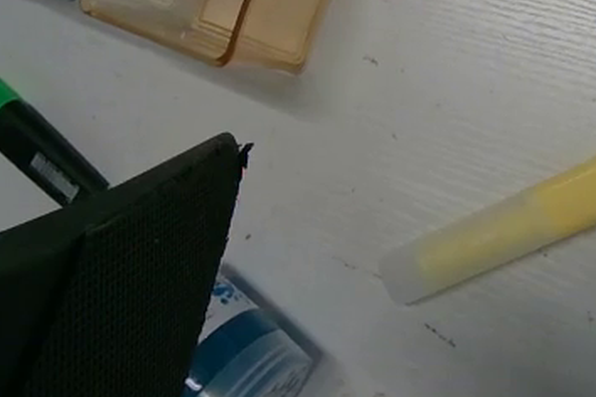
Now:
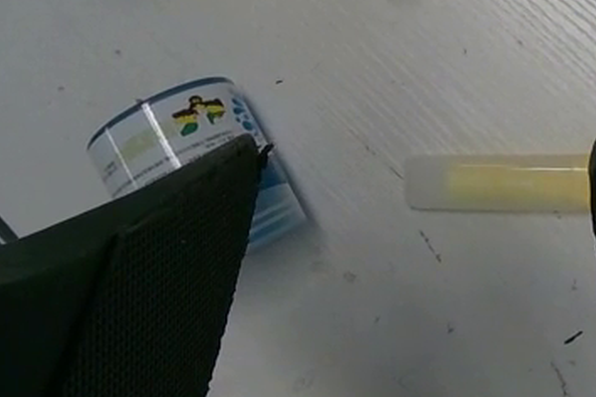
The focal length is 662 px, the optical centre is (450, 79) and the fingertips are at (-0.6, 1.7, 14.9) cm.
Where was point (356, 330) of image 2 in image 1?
out of view
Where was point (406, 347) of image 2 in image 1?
out of view
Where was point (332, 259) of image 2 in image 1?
[357, 386]
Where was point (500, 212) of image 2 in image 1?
[485, 273]
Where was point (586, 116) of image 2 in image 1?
[528, 145]
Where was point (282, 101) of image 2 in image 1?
[256, 255]
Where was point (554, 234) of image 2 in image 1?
[548, 273]
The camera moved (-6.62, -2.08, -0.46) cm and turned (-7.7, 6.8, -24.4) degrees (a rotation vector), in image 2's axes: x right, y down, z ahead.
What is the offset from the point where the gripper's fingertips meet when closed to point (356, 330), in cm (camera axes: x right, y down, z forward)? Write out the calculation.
Same point in image 1: out of view, so can't triangulate
Estimated depth ≈ 29.8 cm
Right of the camera = (x − centre x) × depth / focal length = (356 − 450) × 29.8 / 662 = -4.2 cm
Down from the camera = (y − centre y) × depth / focal length = (330 − 79) × 29.8 / 662 = 11.3 cm
From the fingertips = (right, down, depth) − fingertips = (-4.2, 11.3, 29.8) − (-0.6, 1.7, 14.9) = (-3.6, 9.6, 14.9) cm
Between the fingers? no
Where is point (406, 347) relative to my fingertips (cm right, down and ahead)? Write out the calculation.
Same point in image 1: out of view, so can't triangulate
Estimated depth ≈ 29.4 cm
Right of the camera = (x − centre x) × depth / focal length = (406 − 450) × 29.4 / 662 = -2.0 cm
Down from the camera = (y − centre y) × depth / focal length = (347 − 79) × 29.4 / 662 = 11.9 cm
From the fingertips = (right, down, depth) − fingertips = (-2.0, 11.9, 29.4) − (-0.6, 1.7, 14.9) = (-1.4, 10.2, 14.5) cm
Between the fingers? no
